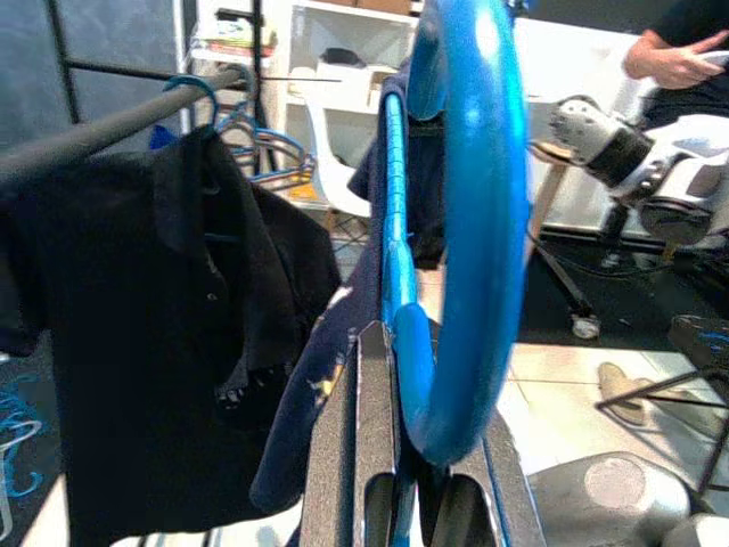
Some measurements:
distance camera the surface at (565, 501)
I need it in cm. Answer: From the viewpoint of this photo, the surface at (565, 501) is 41.0 centimeters away.
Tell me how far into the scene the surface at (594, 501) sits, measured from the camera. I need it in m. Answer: The z-distance from the camera to the surface at (594, 501) is 0.395 meters.
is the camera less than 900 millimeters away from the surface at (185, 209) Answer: yes
